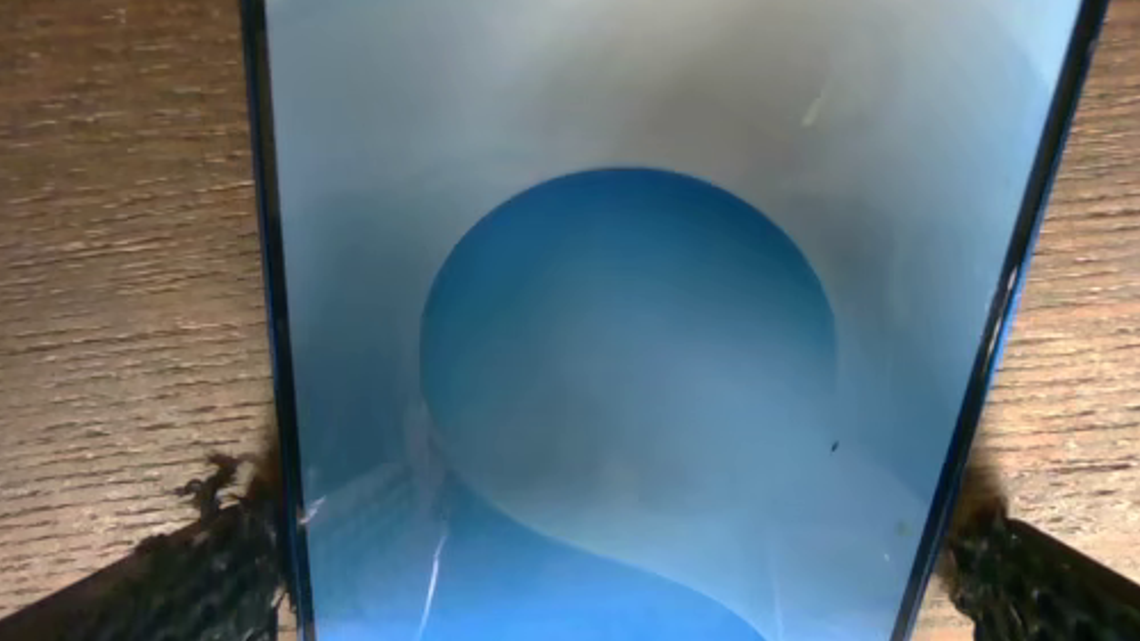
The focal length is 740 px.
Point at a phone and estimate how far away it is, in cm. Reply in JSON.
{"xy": [662, 110], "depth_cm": 7.0}
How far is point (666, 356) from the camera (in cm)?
7.9
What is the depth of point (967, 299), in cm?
7.7
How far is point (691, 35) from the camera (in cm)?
6.7
